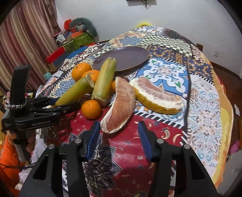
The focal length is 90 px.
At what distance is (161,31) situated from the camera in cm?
42.4

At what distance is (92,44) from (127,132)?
116.7 centimetres

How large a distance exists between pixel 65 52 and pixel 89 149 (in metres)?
1.304

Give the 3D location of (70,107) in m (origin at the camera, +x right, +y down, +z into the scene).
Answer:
(-0.097, 0.015, 0.173)

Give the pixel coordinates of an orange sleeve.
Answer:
(9,151)

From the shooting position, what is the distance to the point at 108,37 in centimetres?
141.6

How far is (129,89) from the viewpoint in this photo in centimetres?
16.4

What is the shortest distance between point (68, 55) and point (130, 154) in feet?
3.841

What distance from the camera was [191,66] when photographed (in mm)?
218

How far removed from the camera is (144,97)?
6.20 inches

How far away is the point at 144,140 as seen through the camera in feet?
0.287

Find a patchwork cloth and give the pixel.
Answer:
(204, 106)

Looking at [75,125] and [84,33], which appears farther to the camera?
[84,33]

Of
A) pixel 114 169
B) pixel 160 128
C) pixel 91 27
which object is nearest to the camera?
pixel 114 169

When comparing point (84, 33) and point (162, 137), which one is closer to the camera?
point (162, 137)

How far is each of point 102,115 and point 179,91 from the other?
16.7cm

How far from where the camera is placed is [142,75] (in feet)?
0.722

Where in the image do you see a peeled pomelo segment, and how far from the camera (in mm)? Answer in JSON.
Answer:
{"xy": [121, 106], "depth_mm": 139}

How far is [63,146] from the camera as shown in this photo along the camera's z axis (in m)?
0.066

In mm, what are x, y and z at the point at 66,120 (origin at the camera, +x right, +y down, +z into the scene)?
(-114, 44, 180)
